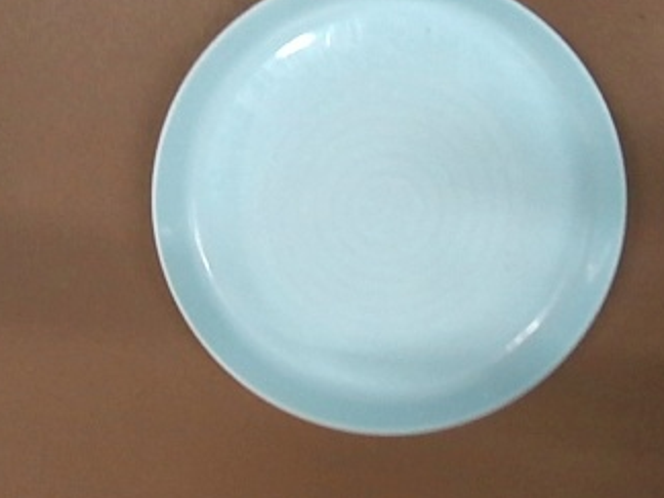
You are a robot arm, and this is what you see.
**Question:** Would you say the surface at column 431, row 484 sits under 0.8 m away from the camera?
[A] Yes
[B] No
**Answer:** A

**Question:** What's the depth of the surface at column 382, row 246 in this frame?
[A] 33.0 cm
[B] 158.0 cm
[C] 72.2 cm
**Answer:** A

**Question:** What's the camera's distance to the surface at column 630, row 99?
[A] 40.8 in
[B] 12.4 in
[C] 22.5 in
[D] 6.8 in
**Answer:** B

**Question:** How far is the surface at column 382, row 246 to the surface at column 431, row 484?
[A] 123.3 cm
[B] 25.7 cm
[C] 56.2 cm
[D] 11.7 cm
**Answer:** D

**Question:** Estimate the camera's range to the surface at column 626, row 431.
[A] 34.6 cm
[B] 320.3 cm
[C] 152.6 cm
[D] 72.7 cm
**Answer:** A

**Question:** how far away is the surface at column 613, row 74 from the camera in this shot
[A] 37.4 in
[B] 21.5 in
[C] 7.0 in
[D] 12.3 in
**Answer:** D

